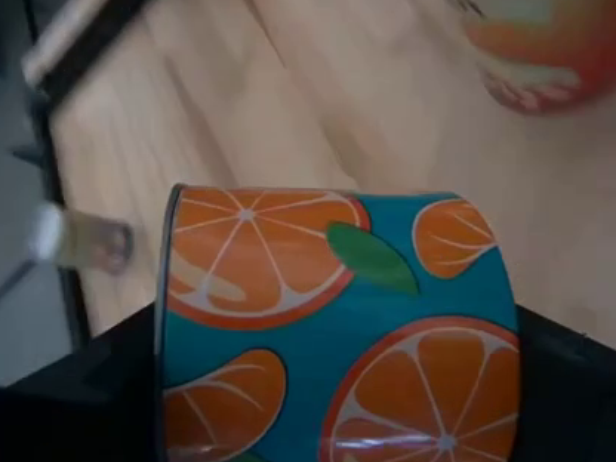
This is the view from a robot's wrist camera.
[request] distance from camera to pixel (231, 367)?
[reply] 7.1 cm.
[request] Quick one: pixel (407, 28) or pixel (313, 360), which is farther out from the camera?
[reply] Pixel (407, 28).
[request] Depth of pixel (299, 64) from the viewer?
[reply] 50.8 cm.
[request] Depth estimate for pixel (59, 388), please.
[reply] 5.8 cm.
